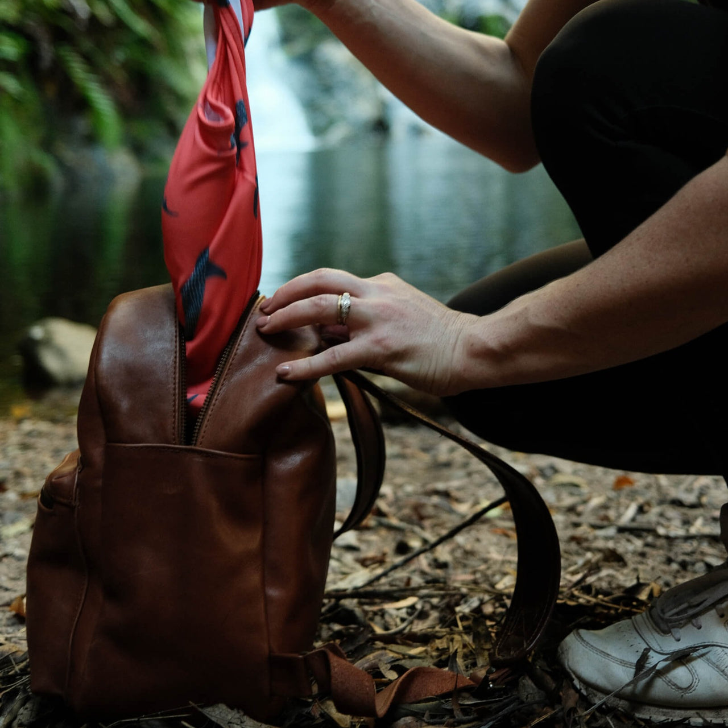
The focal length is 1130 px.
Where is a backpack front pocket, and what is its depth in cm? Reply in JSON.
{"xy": [179, 582], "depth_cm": 85.7}
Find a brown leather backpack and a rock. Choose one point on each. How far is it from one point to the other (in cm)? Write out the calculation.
Brown leather backpack: pixel (216, 533), depth ≈ 85.9 cm
Rock: pixel (56, 352), depth ≈ 226.6 cm
Difference in the image plane ≈ 52.7 cm
Depth difference = 226.6 − 85.9 = 140.7 cm
Distance = √(difference in the image plane² + depth difference²) = √(52.7² + 140.7²) = 150.2 cm
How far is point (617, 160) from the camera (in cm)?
92.1
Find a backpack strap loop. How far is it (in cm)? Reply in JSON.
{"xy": [526, 528], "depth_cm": 99.1}
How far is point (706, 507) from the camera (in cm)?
142.9
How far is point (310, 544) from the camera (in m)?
0.91
